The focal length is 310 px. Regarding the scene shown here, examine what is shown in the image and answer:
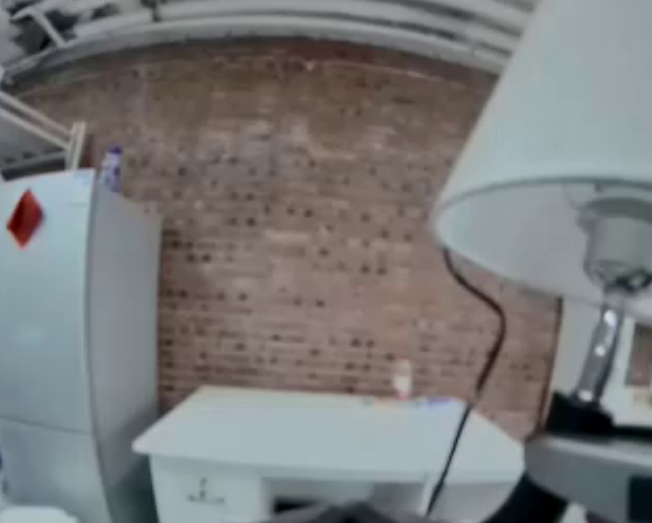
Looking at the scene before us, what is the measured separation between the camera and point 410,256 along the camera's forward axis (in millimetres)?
1490

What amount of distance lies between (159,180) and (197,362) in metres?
0.904

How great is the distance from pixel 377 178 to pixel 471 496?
1.383 metres

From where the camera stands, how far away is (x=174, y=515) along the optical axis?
689mm

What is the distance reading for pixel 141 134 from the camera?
1.525 metres

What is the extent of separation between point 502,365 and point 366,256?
3.002ft

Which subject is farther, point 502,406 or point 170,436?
point 502,406

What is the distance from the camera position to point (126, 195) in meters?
1.487

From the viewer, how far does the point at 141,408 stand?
1.139m

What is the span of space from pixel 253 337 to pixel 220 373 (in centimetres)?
24.2

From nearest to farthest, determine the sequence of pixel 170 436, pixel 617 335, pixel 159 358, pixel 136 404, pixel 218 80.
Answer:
pixel 617 335 → pixel 170 436 → pixel 136 404 → pixel 159 358 → pixel 218 80

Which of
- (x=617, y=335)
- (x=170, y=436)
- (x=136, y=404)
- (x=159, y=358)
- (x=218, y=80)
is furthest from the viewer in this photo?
(x=218, y=80)

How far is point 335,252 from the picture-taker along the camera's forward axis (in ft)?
4.857

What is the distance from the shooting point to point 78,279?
844 millimetres

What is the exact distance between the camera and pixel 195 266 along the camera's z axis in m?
1.454

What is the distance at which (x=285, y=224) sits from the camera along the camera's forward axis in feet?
4.883

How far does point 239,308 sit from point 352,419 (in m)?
0.739

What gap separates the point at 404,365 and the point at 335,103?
128.2 cm

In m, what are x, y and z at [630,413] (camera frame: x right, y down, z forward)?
(1.719, 0.726, 1.177)

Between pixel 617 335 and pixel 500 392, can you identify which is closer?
pixel 617 335

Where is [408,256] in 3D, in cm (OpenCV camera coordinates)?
(38.9, -3.3, 149.0)

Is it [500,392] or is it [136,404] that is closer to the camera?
[136,404]

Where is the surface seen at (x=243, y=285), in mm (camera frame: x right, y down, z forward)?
(-382, 102, 1449)
